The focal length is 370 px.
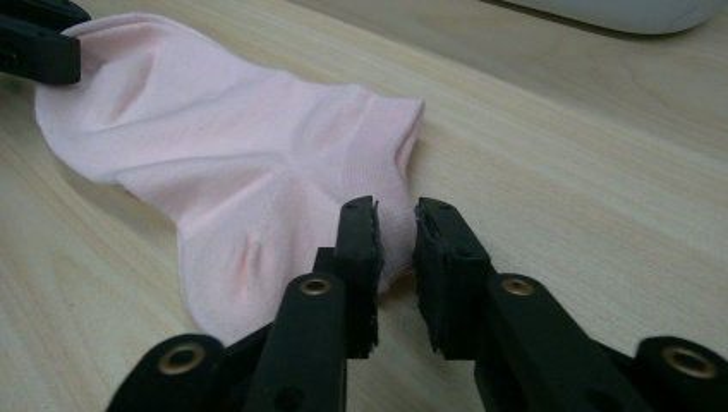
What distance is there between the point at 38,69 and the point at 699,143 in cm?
25.0

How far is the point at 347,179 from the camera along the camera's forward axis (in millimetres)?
109

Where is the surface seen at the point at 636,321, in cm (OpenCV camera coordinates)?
(7.5, 3.2, 10.2)

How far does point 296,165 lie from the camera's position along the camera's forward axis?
11.7cm

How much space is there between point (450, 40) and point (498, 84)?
0.034m

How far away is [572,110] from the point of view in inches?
5.49

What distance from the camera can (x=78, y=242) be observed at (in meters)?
0.139

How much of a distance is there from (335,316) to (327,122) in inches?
3.18

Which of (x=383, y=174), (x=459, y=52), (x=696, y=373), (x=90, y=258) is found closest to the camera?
(x=696, y=373)

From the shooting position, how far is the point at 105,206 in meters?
0.146

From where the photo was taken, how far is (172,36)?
173 mm

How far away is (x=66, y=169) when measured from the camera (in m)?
0.159

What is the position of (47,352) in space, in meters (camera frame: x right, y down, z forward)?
(-0.102, 0.047, 0.119)

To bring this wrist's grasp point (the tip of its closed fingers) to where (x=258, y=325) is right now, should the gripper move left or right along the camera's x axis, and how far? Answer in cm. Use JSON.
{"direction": "left", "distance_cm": 3.5}

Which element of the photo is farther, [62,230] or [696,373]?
[62,230]

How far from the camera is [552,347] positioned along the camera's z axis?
0.178 feet

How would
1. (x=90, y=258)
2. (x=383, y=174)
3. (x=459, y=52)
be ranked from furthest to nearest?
1. (x=459, y=52)
2. (x=90, y=258)
3. (x=383, y=174)

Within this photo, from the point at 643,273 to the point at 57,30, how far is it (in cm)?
25.2

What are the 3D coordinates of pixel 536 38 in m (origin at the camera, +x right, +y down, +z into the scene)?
(0.075, -0.072, 0.160)

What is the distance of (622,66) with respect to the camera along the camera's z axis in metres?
0.147

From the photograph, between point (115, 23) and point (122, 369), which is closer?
point (122, 369)

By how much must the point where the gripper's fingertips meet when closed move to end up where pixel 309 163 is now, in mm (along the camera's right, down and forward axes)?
(-26, -20, 5)

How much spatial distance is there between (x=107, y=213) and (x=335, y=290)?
0.123 metres

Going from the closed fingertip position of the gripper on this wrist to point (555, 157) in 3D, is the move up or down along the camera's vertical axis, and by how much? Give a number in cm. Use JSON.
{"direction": "up", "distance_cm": 2.4}

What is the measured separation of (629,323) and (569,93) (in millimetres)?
87

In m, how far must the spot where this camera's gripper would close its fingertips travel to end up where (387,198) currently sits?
0.014

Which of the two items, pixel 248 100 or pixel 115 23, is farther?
pixel 115 23
